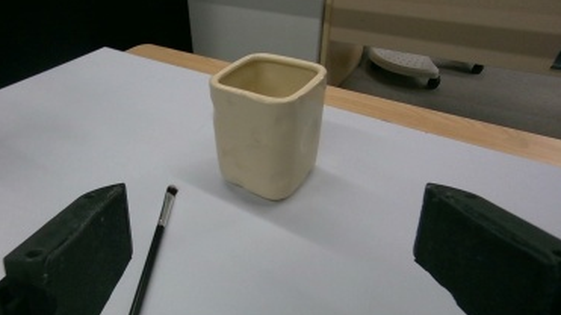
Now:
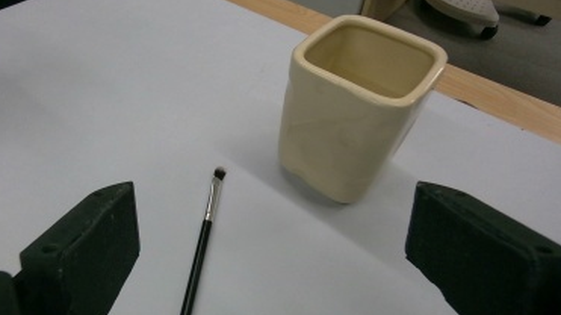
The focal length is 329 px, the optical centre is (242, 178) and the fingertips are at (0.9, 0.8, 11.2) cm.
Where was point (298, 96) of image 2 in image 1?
[220, 114]
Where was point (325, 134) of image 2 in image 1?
[244, 138]
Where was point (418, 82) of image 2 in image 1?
[301, 87]
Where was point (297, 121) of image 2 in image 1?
[223, 134]
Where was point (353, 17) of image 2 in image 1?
[260, 54]
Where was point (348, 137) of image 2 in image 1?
[258, 136]
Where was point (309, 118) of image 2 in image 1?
[231, 131]
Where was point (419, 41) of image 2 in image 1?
[307, 63]
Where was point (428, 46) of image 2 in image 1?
[313, 65]
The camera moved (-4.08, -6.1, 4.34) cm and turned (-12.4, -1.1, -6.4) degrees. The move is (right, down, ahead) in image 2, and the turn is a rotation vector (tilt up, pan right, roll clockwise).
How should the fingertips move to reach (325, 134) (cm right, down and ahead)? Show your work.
Match in image 1: (244, 138)
Lens distortion: small
With the camera's turn undone = (244, 138) rotated by (12.4, 1.1, 6.4) degrees = (259, 64)
Shift in y = 64 - 134 = -70 px
Pixels from centre = 64 - 178 = -114 px
Depth = (focal length * move down - pixels from centre * move ahead) / shift = (329 * (-6.1) - (-114) * 4.34) / (-70) = (-2006.9 - (-494.76)) / (-70) = -1512.14 / (-70) = 21.6 cm
Right of the camera = (x - centre x) * depth / focal length = (325 - 242) * 21.6 / 329 = 5.4 cm
Down from the camera = (y - centre y) * depth / focal length = (134 - 178) * 21.6 / 329 = -2.9 cm
Offset = (right, down, depth) - fingertips = (5.4, -2.9, 21.6) - (0.9, 0.8, 11.2) = (4.5, -3.7, 10.4) cm
If I closed now, would that point be between the fingertips? no
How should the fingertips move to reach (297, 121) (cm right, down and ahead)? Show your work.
Match in image 1: (223, 134)
Lens distortion: small
With the camera's turn undone = (223, 134) rotated by (12.4, 1.1, 6.4) degrees = (238, 57)
Shift in y = 57 - 121 = -64 px
Pixels from centre = 57 - 178 = -121 px
Depth = (focal length * move down - pixels from centre * move ahead) / shift = (329 * (-6.1) - (-121) * 4.34) / (-64) = (-2006.9 - (-525.14)) / (-64) = -1481.76 / (-64) = 23.2 cm
Right of the camera = (x - centre x) * depth / focal length = (297 - 242) * 23.2 / 329 = 3.9 cm
Down from the camera = (y - centre y) * depth / focal length = (121 - 178) * 23.2 / 329 = -4.0 cm
Offset = (right, down, depth) - fingertips = (3.9, -4.0, 23.2) - (0.9, 0.8, 11.2) = (3.0, -4.8, 12.0) cm
If I closed now, would that point be between the fingertips? no
